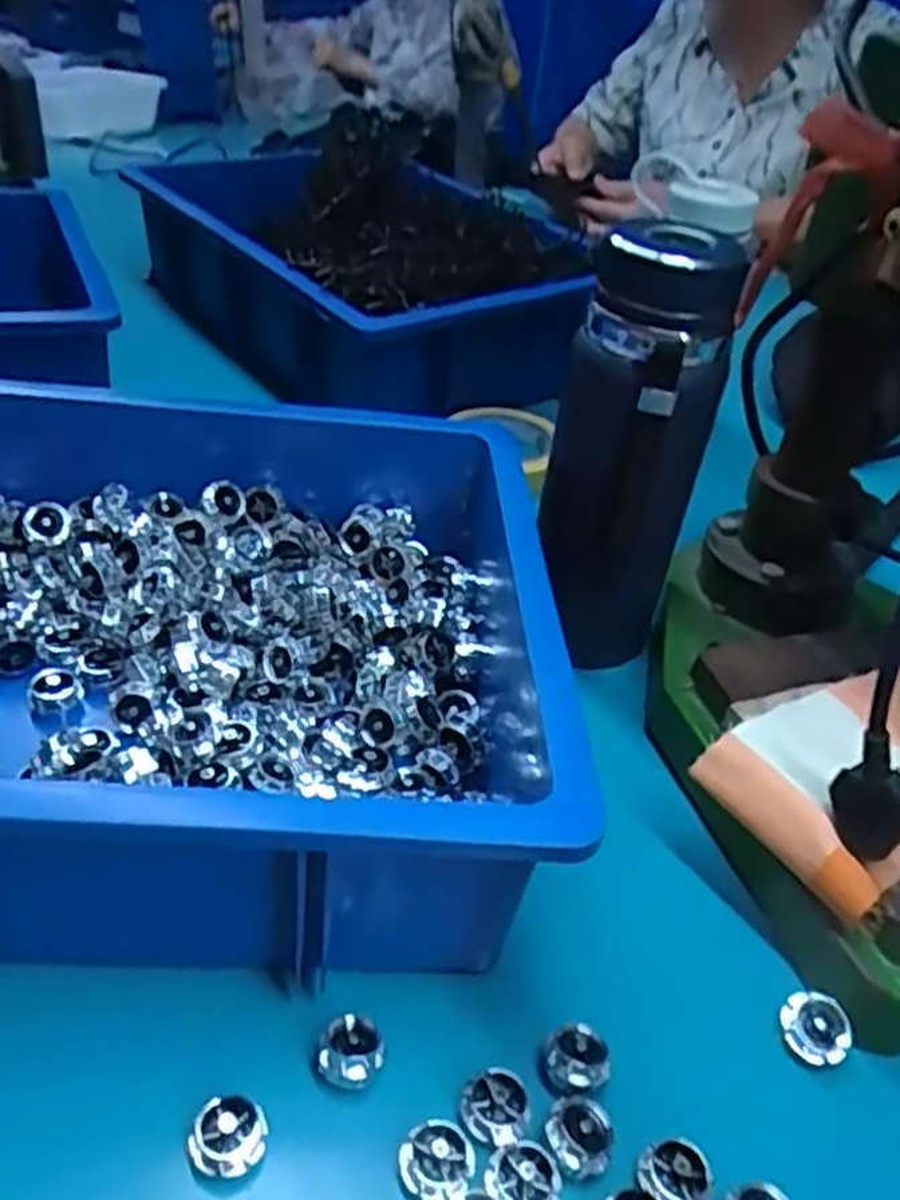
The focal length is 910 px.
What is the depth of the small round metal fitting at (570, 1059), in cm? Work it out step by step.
Endpoints: (574, 1023), (574, 1094)
Real size ≈ 2.7 cm
Size in the image = 1094 - 1023 = 71 px
Distance = focal length · real size / size in the image = 910 · 2.7 / 71 = 34.6 cm
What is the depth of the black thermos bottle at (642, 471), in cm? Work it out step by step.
Endpoints: (682, 224), (581, 668)
Real size ≈ 24.9 cm
Size in the image = √((682 - 581)² + (668 - 224)²) = 455 px
Distance = focal length · real size / size in the image = 910 · 24.9 / 455 = 49.8 cm
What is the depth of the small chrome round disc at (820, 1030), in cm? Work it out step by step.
Endpoints: (815, 991), (815, 1070)
Real size ≈ 3.1 cm
Size in the image = 1070 - 991 = 79 px
Distance = focal length · real size / size in the image = 910 · 3.1 / 79 = 35.7 cm
